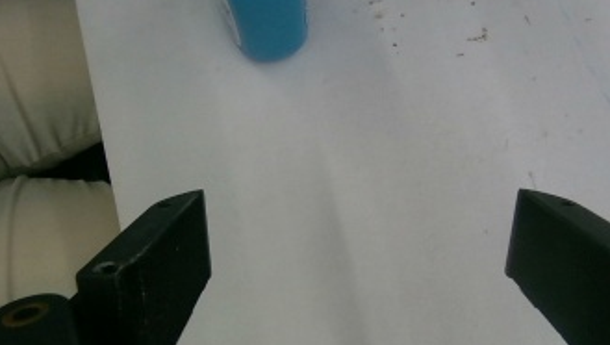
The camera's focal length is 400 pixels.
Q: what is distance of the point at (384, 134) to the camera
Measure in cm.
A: Approx. 24.0 cm
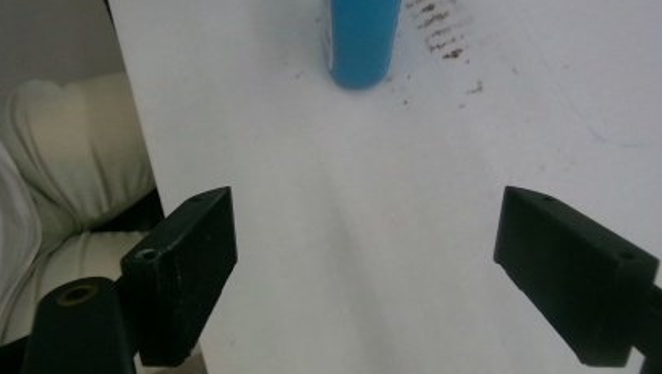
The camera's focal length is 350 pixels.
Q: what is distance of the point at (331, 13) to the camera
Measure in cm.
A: Approx. 19.8 cm
